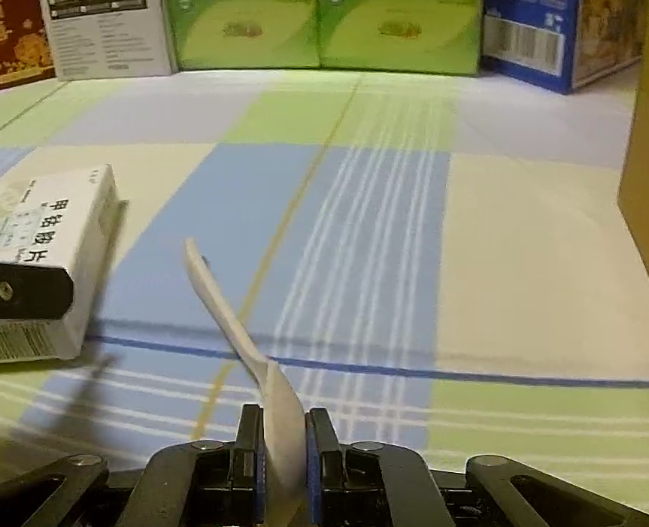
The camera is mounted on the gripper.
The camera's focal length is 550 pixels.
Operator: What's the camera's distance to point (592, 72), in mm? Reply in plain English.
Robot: The z-distance from the camera to point (592, 72) is 423 mm.
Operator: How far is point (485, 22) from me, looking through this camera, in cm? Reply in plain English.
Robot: The z-distance from the camera to point (485, 22) is 42.7 cm.
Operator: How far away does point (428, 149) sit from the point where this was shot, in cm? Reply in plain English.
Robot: Point (428, 149) lies at roughly 33.3 cm from the camera.
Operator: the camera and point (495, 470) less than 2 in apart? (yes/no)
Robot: No
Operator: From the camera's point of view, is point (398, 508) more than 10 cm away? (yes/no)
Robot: No
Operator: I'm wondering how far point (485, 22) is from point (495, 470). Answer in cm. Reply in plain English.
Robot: A string stretched from point (495, 470) to point (485, 22) would measure 42.8 cm.
